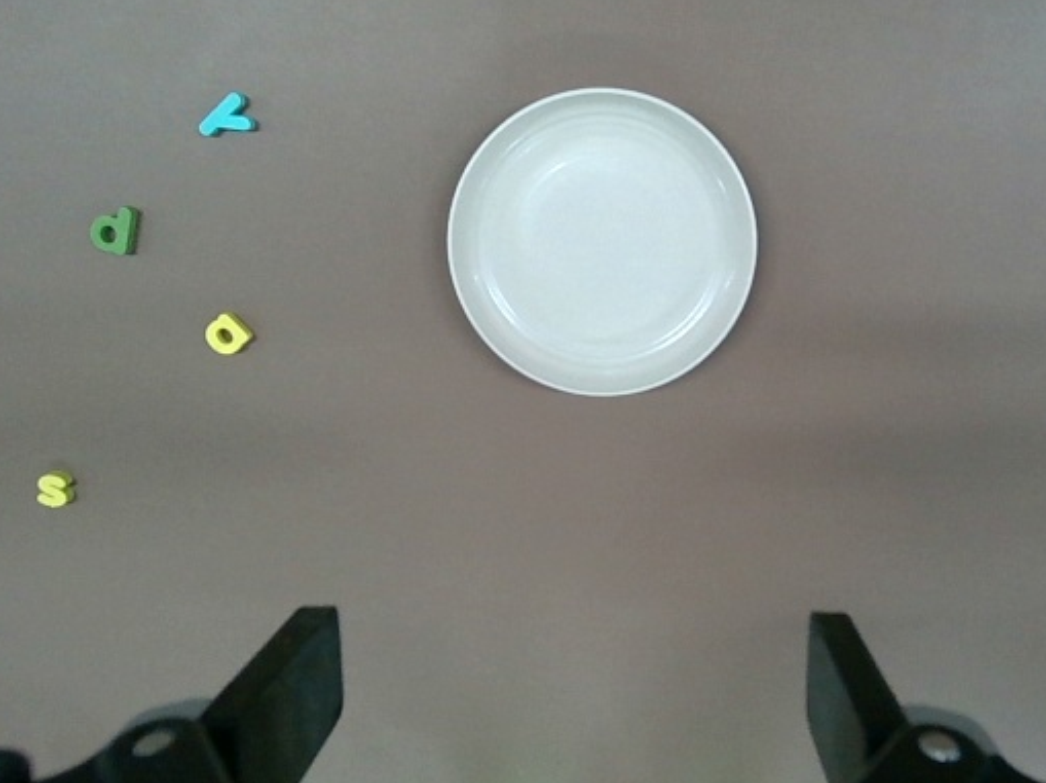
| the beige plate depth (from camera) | 20.8 inches. |
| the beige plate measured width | 7.9 inches. |
